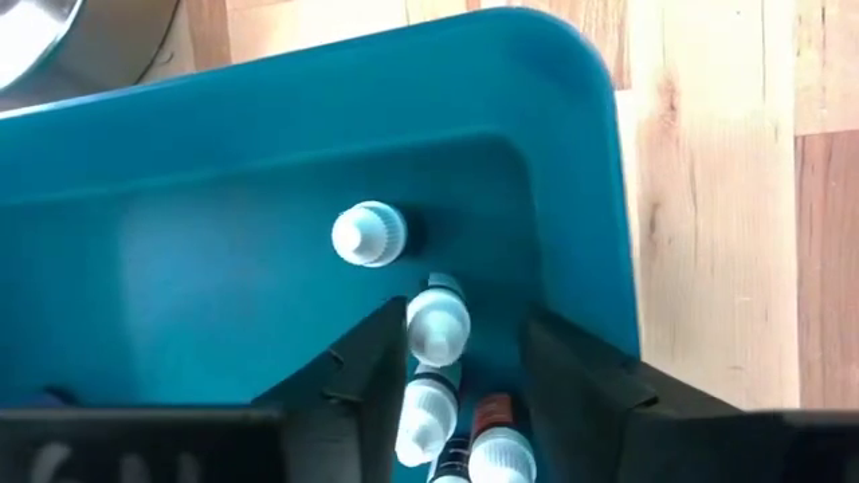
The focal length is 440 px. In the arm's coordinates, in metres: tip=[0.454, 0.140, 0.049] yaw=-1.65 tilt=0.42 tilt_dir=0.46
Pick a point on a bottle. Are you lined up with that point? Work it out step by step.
Bottle: at (431, 404)
Going straight down, the gripper lands at: (473, 322)
Offset right in the picture ≈ -0.010 m
Offset up in the picture ≈ -0.021 m
Picture right, in the arm's axes = (cos(yaw), sin(yaw)) = (cos(-1.65), sin(-1.65)) = (-0.079, -0.997)
Picture up, in the arm's axes = (-sin(yaw), cos(yaw)) = (0.997, -0.079)
Move = offset right × picture right + offset up × picture up = -0.010 × (-0.079, -0.997) + (-0.021) × (0.997, -0.079) = (-0.020, 0.012) m
New position = tip + move = (0.454, 0.140) + (-0.020, 0.012) = (0.434, 0.152) m
Length of the move = √((-0.020)² + 0.012²) = 0.023 m
Lined up (within 0.02 m)? 0.023 ≥ 0.02, so no
